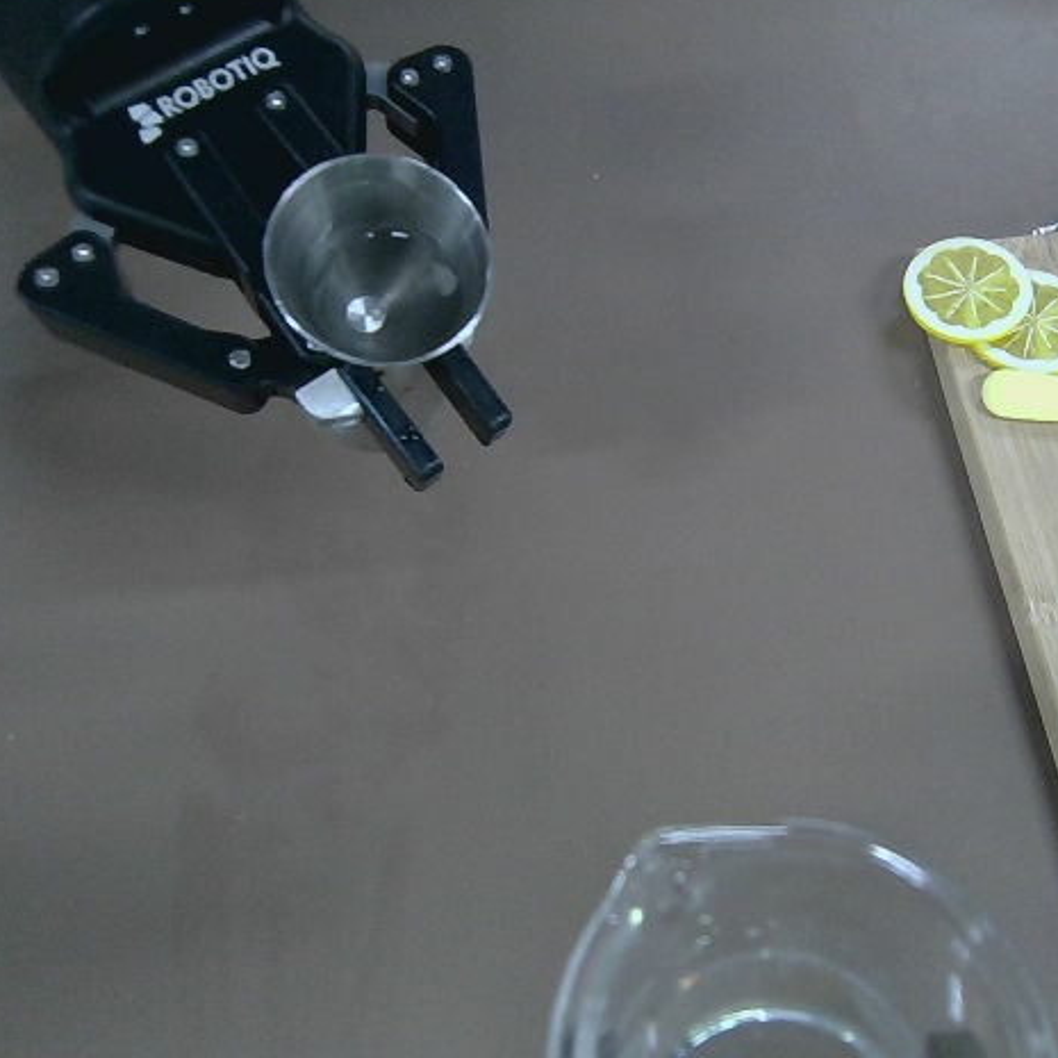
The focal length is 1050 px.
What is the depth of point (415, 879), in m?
0.395
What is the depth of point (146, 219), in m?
0.261
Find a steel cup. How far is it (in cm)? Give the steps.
Pixel: (378, 253)
Edges: (262, 260), (490, 260)
Apparent span = 490 - 262 = 228 px
Actual span ~ 5.0 cm
Depth = focal length * actual span / apparent span = 1050 * 5.0 / 228 = 23.0 cm
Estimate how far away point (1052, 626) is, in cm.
42.7
